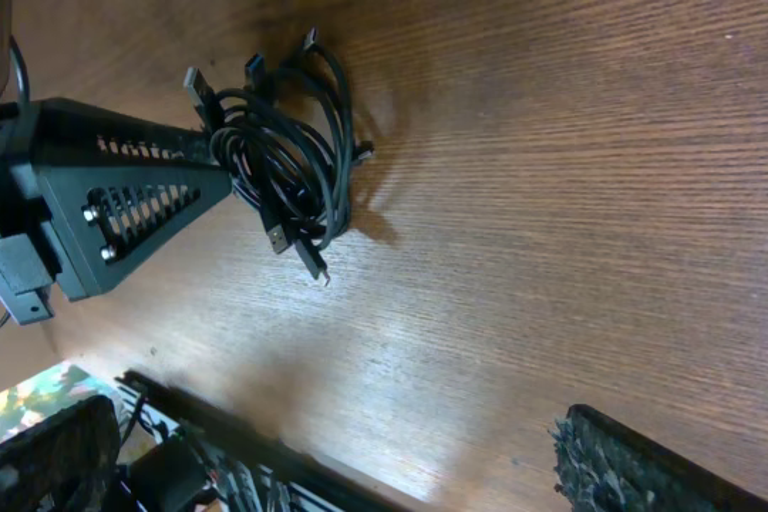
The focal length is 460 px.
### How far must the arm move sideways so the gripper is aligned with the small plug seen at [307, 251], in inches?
0.8 to the left

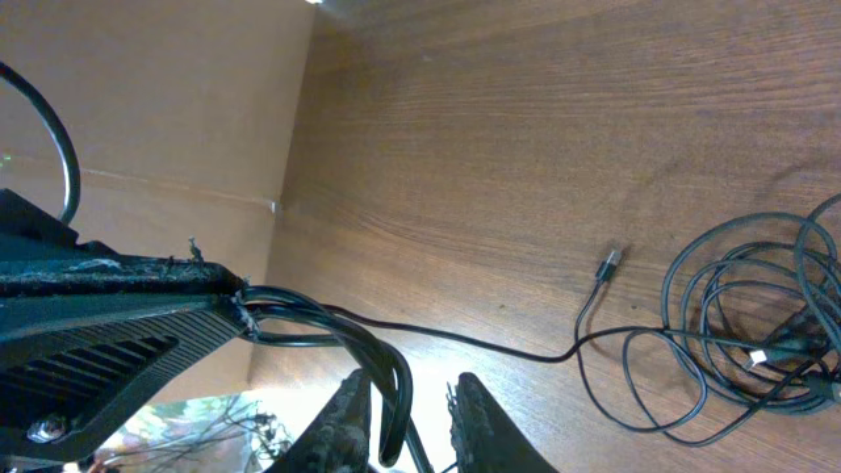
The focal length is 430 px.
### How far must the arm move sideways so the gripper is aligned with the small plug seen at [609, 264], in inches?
6.7 to the right

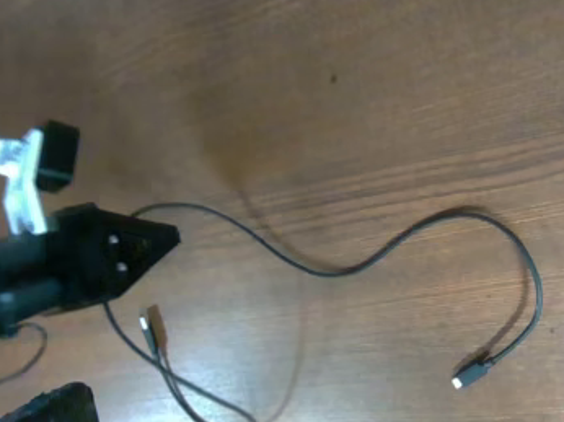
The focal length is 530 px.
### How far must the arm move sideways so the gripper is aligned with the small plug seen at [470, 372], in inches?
3.4 to the right

